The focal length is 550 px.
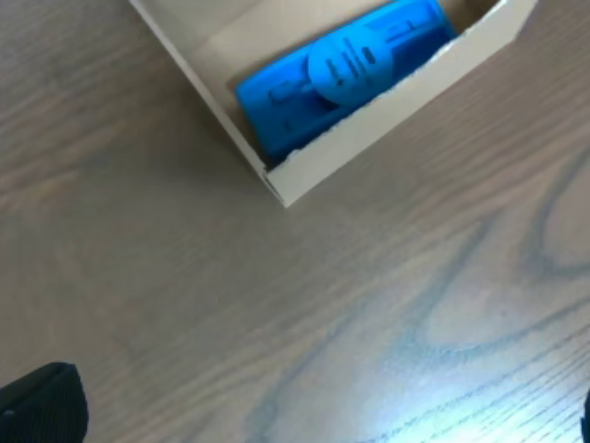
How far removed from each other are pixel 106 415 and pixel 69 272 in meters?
0.094

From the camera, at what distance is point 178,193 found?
36.7cm

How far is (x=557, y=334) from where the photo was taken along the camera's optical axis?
1.074 ft

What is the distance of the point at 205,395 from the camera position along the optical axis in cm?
34.7

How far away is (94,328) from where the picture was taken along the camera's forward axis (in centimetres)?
36.1

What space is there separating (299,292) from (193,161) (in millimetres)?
112

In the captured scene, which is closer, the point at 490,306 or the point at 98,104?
the point at 490,306

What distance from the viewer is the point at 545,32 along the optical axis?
1.163 feet

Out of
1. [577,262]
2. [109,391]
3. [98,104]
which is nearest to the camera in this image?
[577,262]

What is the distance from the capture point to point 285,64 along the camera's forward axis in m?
0.344

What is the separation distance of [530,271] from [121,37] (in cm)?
32.0

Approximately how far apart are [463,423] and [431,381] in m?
0.031

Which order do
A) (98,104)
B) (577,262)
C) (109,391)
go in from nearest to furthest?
(577,262) < (109,391) < (98,104)

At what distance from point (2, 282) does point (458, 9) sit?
358mm

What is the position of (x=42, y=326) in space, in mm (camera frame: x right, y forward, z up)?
(-163, 365, -68)

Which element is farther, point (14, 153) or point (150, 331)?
point (14, 153)

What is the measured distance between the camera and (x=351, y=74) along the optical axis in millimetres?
333

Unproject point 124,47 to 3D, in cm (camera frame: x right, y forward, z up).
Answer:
(-11.9, 38.7, 12.2)

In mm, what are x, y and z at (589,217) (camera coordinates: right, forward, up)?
(188, 335, 3)

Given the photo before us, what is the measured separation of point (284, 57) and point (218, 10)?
61mm

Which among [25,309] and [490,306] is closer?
[490,306]

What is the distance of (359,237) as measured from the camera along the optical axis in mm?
350

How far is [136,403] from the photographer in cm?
35.1
